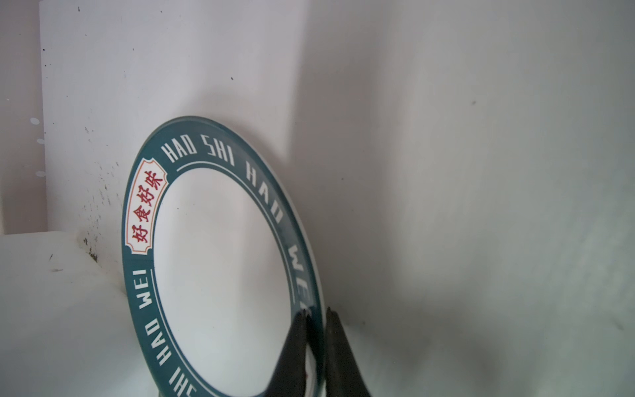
From the viewpoint of this photo, the spot at 98,57 is twenty-two centimetres away.
Seen from the camera, the spot at 94,359 lies at a depth of fifteen centimetres.
Comparing the lettered plate near 219,247 and the spot at 539,378, the smaller distance from the camera belongs to the spot at 539,378.
The distance of the spot at 340,183 from the lettered plate near 219,247 is about nine centimetres.
From where the picture was taken, the spot at 174,116 is about sixteen centimetres away.
In this image, the depth of the spot at 340,183 is roughly nine centimetres.
Straight-line distance, the spot at 228,341 to the spot at 98,57: twenty-eight centimetres.
From where the picture was taken, the spot at 201,99 is about fourteen centimetres away.
